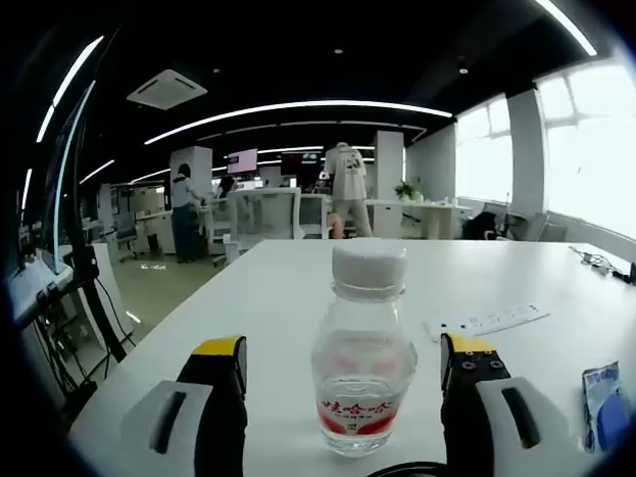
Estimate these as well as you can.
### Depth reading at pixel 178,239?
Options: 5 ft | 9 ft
9 ft

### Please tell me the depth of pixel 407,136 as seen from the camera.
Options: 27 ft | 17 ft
17 ft

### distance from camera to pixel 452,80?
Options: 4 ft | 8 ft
8 ft

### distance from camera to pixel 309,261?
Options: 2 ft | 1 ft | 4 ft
2 ft

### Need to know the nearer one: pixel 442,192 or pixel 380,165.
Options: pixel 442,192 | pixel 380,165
pixel 442,192

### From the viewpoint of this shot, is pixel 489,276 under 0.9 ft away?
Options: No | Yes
No

